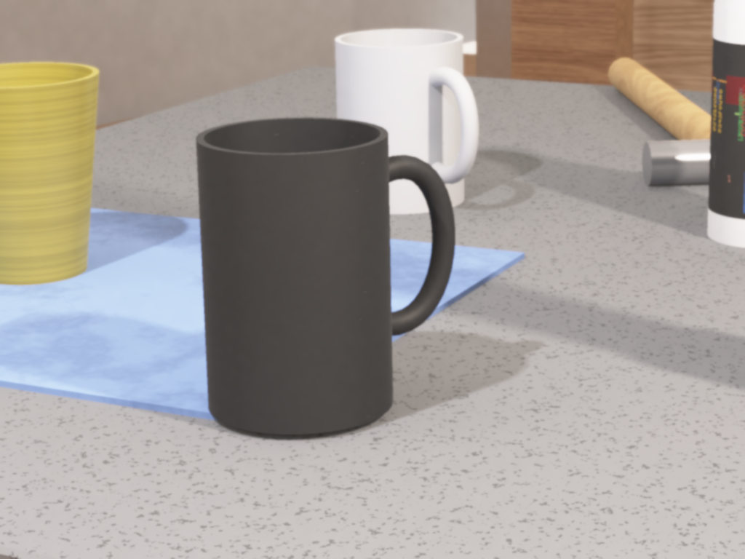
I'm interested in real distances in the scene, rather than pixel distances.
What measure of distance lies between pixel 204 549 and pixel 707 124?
0.649 meters

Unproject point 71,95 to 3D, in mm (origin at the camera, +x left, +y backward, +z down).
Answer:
(146, -907, -89)

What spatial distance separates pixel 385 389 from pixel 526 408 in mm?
58

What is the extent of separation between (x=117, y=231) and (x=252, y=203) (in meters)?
0.352

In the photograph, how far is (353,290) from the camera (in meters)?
0.708

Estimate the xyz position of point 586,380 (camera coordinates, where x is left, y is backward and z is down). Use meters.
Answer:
(-0.089, -0.780, 0.042)

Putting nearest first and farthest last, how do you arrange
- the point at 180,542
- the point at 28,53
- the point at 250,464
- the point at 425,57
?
the point at 180,542 < the point at 250,464 < the point at 425,57 < the point at 28,53

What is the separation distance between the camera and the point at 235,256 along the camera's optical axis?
0.704 meters

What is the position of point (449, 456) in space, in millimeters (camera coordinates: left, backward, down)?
(-29, -698, 66)

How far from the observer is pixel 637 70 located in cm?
138.6

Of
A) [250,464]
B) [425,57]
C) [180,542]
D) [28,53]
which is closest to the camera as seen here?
[180,542]

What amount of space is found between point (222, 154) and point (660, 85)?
0.681m

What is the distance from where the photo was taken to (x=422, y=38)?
3.649ft

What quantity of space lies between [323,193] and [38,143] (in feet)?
0.846

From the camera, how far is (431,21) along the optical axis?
581.2cm

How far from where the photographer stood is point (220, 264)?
2.330 ft

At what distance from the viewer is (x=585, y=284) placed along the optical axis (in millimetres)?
920

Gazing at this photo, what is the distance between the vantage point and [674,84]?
3238 millimetres

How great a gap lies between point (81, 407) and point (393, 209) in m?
0.349

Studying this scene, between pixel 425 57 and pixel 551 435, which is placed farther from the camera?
pixel 425 57

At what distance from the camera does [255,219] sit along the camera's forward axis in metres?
0.695
